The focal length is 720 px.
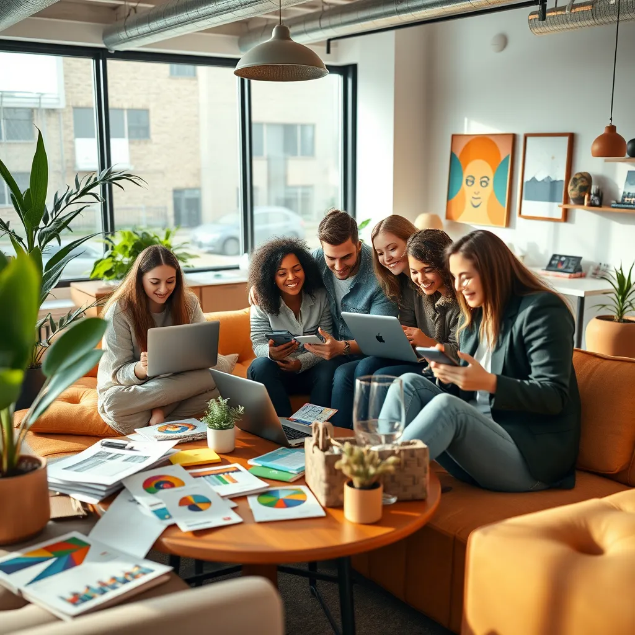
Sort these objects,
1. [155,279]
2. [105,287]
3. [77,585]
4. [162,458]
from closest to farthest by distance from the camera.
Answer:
[77,585] → [162,458] → [155,279] → [105,287]

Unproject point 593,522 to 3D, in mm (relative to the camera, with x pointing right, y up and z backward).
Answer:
(734, -545, -1919)

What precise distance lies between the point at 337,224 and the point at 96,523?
5.98 ft

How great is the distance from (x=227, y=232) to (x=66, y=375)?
5.18 m

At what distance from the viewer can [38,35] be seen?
5.46 meters

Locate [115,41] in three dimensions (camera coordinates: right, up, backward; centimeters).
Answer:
(-155, 212, -554)

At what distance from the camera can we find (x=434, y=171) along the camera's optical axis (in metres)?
6.77

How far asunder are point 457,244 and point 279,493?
1.03m

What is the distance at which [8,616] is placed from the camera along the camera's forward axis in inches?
59.2

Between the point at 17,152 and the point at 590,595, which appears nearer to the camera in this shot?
the point at 590,595

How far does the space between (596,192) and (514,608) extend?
4.31m

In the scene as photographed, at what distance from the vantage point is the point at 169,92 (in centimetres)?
634

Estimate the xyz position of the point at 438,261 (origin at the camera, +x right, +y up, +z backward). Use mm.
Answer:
(474, 220, -2824)

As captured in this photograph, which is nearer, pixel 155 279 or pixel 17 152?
pixel 155 279

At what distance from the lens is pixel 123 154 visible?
6188 mm

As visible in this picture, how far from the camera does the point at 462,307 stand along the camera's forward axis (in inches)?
101

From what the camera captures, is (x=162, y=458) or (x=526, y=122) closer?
(x=162, y=458)

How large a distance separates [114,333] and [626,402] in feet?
6.47

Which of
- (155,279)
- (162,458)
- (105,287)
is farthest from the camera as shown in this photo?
(105,287)

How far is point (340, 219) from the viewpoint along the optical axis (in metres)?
3.28

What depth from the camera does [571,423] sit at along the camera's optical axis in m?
2.32

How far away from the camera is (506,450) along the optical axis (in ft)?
7.41

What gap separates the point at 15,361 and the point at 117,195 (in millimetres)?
4759
